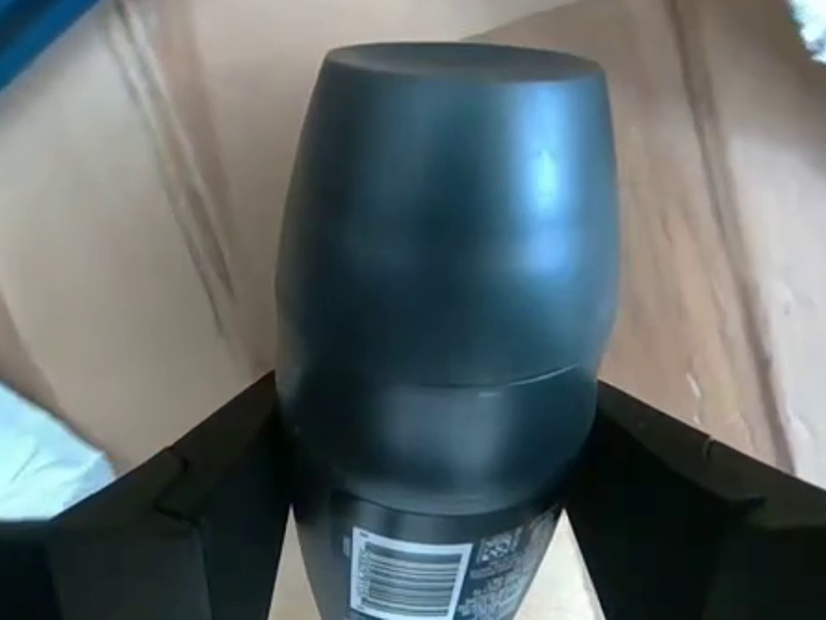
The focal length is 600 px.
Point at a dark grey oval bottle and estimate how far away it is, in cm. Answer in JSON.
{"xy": [453, 236], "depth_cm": 6.5}
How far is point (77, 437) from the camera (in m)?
0.118
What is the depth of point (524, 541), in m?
0.083
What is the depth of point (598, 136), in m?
0.070
